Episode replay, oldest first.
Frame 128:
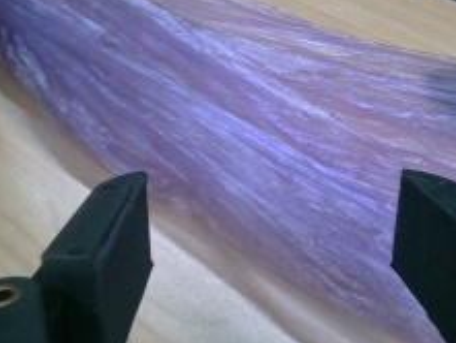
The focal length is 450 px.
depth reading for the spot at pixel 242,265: 6.1 in
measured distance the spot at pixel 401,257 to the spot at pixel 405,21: 7.9 in
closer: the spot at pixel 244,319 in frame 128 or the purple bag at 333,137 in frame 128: The spot at pixel 244,319 in frame 128
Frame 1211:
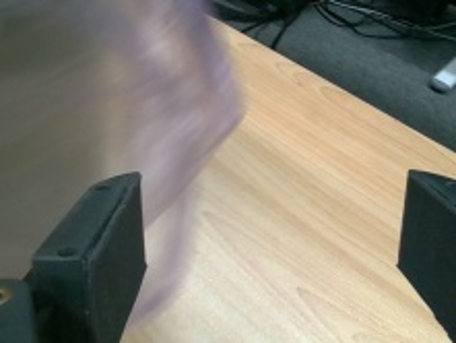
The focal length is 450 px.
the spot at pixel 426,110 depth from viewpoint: 57.2 in
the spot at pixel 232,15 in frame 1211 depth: 66.5 in
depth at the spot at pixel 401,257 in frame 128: 3.8 in
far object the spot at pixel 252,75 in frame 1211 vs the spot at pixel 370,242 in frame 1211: The spot at pixel 252,75 in frame 1211
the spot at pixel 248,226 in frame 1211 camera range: 11.3 in
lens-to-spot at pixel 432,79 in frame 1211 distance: 60.4 in
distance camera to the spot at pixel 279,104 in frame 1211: 14.5 in
